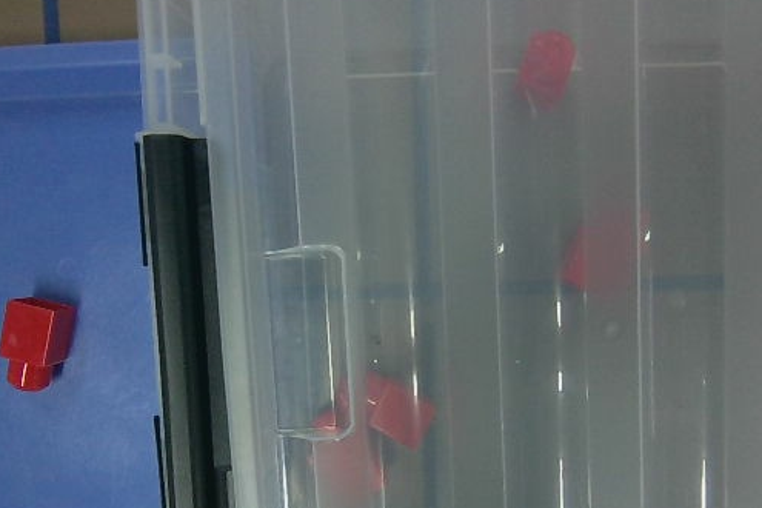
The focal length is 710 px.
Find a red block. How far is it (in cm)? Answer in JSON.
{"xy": [36, 337], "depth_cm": 45.5}
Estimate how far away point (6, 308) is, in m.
0.452
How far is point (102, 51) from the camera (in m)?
0.437
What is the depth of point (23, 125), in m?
0.467
